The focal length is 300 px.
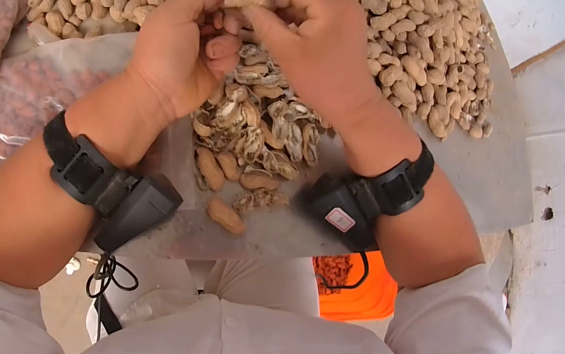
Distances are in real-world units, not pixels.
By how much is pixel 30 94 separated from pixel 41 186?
0.387 ft

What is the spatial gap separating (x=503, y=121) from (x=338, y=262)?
792 mm

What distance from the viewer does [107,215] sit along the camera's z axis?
7.33 inches

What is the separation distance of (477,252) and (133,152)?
0.303 m

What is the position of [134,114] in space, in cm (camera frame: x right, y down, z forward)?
(-9.5, -4.1, 17.6)

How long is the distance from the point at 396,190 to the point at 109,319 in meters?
0.472

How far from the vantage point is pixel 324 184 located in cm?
24.2

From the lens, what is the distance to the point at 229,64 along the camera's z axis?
23.0 centimetres

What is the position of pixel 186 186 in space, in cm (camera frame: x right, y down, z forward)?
(-7.5, 0.8, 22.8)

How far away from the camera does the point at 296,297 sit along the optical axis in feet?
1.593

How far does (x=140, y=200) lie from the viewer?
18.7cm

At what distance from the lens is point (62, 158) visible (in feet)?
0.504

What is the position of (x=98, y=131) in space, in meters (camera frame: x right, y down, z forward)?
(-0.115, -0.029, 0.164)

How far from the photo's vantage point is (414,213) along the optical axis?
0.223 m

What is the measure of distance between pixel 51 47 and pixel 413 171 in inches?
13.06

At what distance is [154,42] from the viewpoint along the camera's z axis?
166 mm

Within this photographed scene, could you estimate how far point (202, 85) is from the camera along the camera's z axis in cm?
21.6
